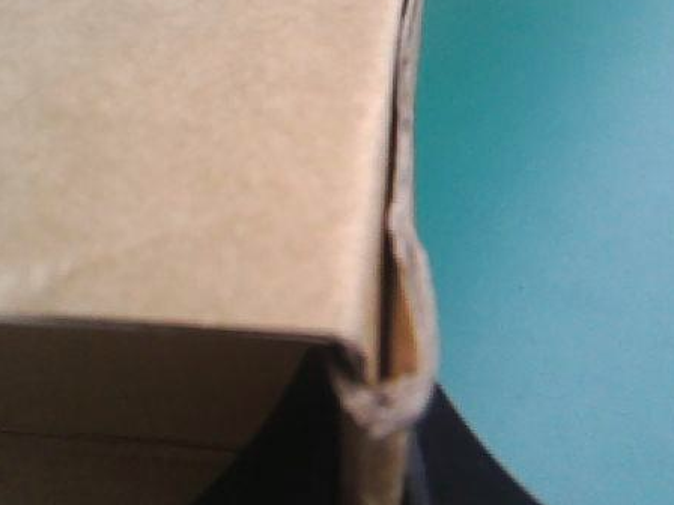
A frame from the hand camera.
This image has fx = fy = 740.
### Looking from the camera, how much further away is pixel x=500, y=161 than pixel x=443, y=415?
231 millimeters

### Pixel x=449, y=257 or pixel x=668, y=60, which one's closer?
Pixel x=449, y=257

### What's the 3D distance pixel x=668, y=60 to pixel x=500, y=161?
111 millimeters

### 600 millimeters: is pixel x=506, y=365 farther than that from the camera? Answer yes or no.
No

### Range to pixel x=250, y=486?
81 millimeters

